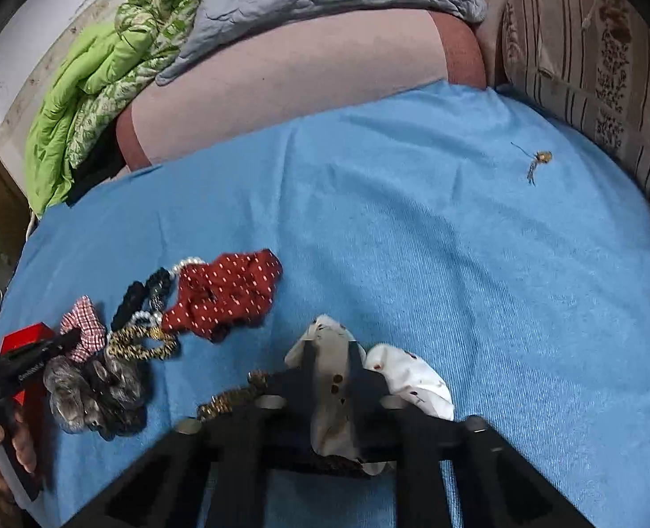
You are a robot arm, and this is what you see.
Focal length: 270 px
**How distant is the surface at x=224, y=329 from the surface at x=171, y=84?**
Looks like 50.1cm.

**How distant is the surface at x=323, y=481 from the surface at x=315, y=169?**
Looks like 27.9cm.

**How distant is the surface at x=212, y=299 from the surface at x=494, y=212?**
Looks like 23.2cm.

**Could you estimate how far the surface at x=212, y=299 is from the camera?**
It's roughly 17.4cm from the lens.

